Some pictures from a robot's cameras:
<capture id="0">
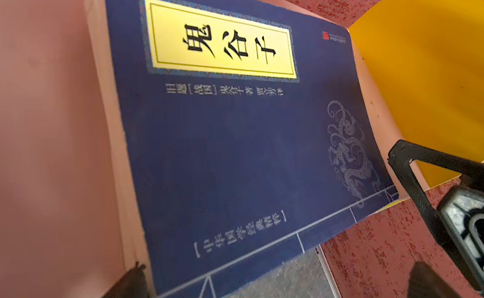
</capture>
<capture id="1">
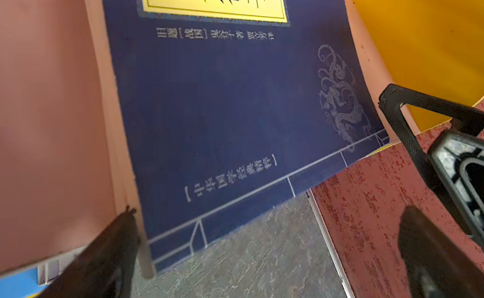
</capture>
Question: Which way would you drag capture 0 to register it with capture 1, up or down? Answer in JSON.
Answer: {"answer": "up"}

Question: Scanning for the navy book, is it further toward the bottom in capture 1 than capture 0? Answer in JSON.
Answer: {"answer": "no"}

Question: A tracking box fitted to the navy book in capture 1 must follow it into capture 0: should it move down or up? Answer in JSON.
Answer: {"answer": "down"}

